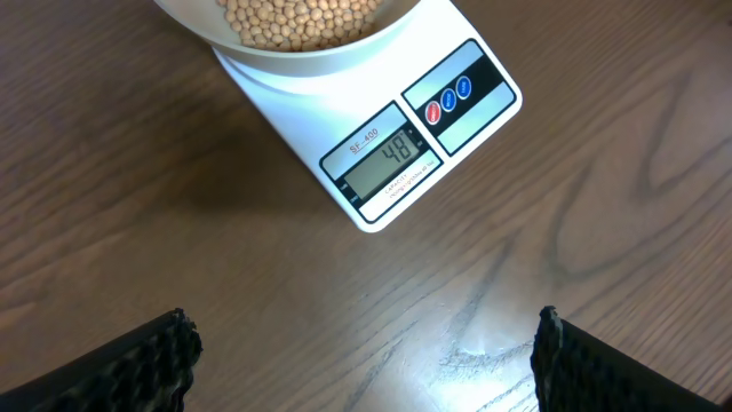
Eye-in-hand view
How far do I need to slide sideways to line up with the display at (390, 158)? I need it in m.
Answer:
right 0.015
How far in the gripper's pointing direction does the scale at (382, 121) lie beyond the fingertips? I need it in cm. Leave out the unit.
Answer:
18.0
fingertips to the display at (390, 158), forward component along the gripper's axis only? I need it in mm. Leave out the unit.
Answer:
170
